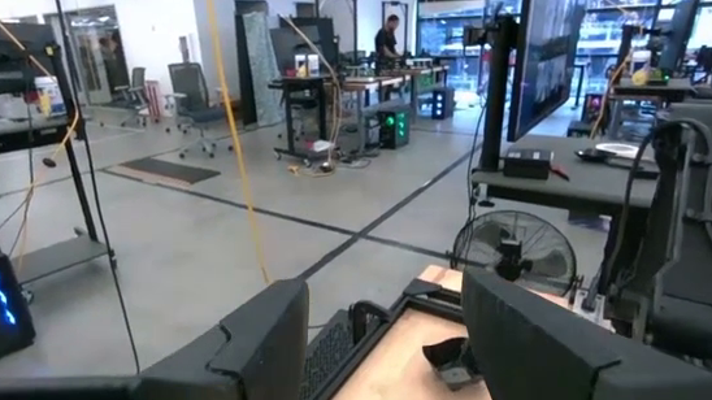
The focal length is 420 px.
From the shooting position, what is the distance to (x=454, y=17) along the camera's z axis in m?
5.582

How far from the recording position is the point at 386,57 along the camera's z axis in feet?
18.025

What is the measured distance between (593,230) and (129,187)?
4.113 meters

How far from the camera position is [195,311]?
88.55 inches

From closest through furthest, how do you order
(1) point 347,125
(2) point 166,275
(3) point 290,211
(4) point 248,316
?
(4) point 248,316 < (2) point 166,275 < (3) point 290,211 < (1) point 347,125

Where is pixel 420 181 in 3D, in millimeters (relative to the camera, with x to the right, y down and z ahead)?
(629, -184, 4172)

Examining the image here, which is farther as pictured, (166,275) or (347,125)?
(347,125)

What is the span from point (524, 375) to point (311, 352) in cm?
108.6

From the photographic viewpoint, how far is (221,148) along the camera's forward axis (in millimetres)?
5407

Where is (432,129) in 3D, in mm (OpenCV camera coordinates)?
(1089, -1017, 6125)

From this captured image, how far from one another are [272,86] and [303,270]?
265.6cm

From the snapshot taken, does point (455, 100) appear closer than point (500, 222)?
No

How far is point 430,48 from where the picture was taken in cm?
577.3

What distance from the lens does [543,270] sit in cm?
195.3

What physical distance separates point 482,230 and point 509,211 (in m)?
0.154

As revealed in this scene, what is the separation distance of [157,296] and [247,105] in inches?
162.56

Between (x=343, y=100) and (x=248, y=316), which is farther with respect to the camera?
(x=343, y=100)

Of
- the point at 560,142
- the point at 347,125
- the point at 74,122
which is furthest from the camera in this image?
the point at 347,125

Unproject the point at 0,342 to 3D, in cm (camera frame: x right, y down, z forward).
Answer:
(-167.4, 67.0, 189.3)

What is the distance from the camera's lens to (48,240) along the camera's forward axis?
113.11 inches

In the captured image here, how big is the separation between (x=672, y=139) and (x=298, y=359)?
548 millimetres

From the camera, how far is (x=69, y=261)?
2449 mm

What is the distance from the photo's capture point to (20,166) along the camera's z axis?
3857 mm
